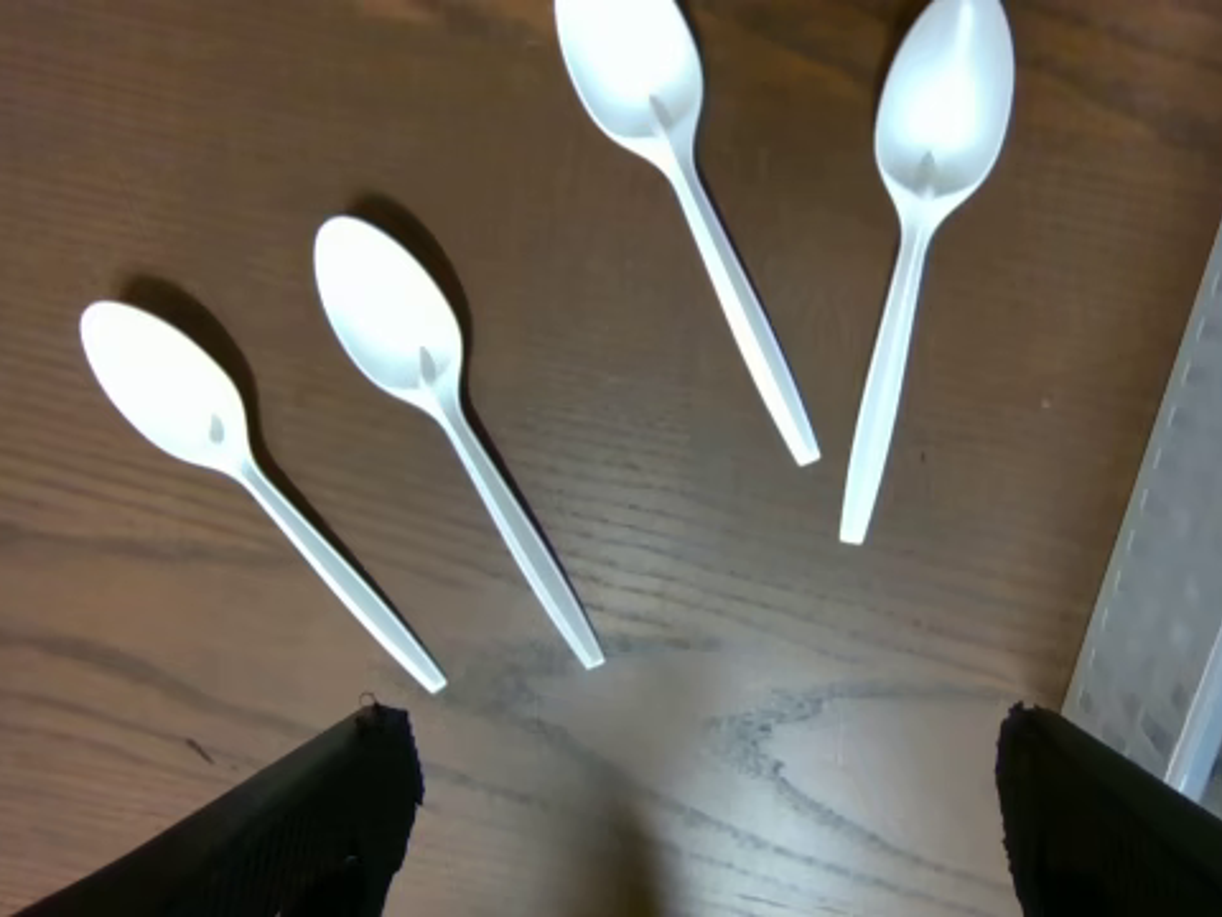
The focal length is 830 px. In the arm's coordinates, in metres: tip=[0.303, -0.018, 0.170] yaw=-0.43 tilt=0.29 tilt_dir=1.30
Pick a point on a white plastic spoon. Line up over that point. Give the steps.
White plastic spoon: pixel (166, 383)
Going straight down, the gripper lands at: (718, 467)
Offset right in the image ≈ -0.182 m
Offset up in the image ≈ 0.027 m
Image right, in the arm's axes = (cos(yaw), sin(yaw)) = (cos(-0.43), sin(-0.43)) = (0.909, -0.417)
Image up, in the arm's axes = (-sin(yaw), cos(yaw)) = (0.417, 0.909)
Move = offset right × image right + offset up × image up = -0.182 × (0.909, -0.417) + 0.027 × (0.417, 0.909) = (-0.154, 0.100) m
Goal = tip + move = (0.303, -0.018) + (-0.154, 0.100) = (0.149, 0.082) m
Distance to move = √((-0.154)² + 0.100²) = 0.184 m
Already lined up (within 0.02 m)? 0.184 ≥ 0.02, so no
